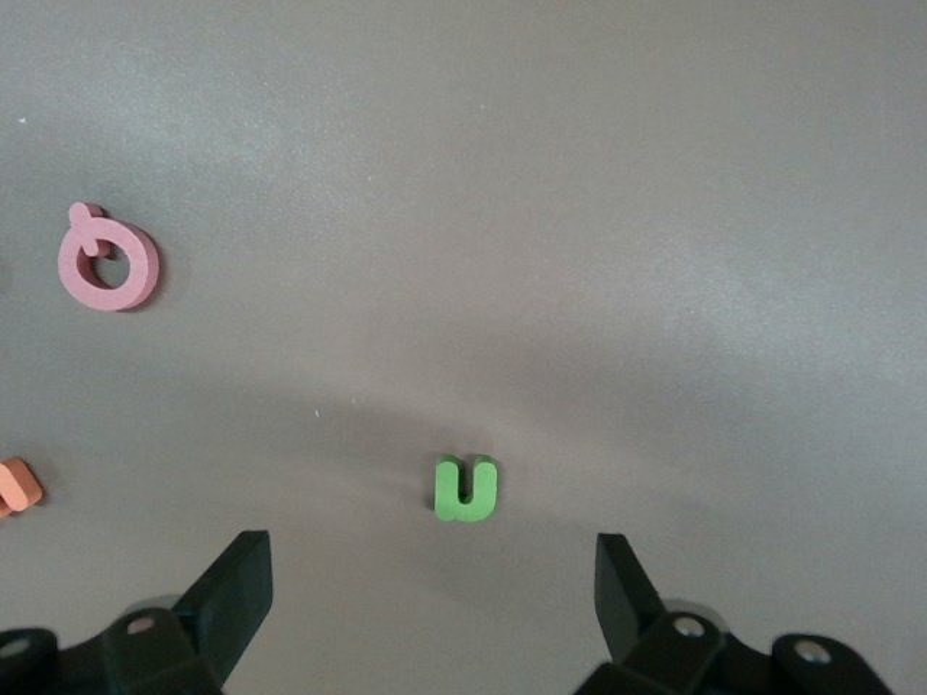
The lateral move that lines the hand up with the small green letter is 0.4 cm right.
To be level with the small green letter, the gripper must still advance 5.1 cm.
